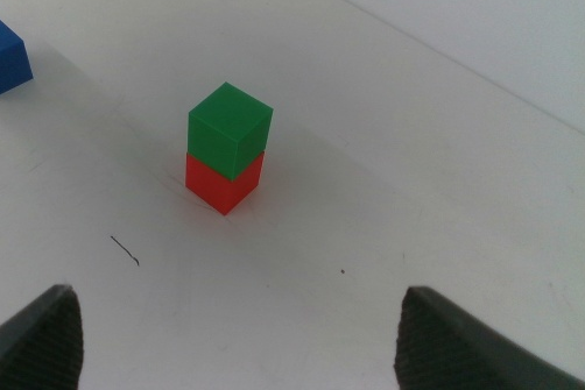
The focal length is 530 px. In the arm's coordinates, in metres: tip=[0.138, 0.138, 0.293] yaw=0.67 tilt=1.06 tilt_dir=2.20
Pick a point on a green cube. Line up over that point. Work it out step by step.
Green cube: at (228, 128)
Going straight down, the gripper lands: below the picture
Error right in the picture ≈ 0.015 m
Error up in the picture ≈ 0.242 m
Picture right, in the arm's axes = (cos(yaw), sin(yaw)) = (cos(0.67), sin(0.67)) = (0.784, 0.621)
Picture up, in the arm's axes = (-sin(yaw), cos(yaw)) = (-0.621, 0.784)
Move = error right × picture right + error up × picture up = 0.015 × (0.784, 0.621) + 0.242 × (-0.621, 0.784) = (-0.139, 0.199) m
New position = tip + move = (0.138, 0.138) + (-0.139, 0.199) = (-0.001, 0.337) m
Distance to move = √((-0.139)² + 0.199²) = 0.243 m
Lined up before the move (within 0.02 m)? 0.243 ≥ 0.02, so no
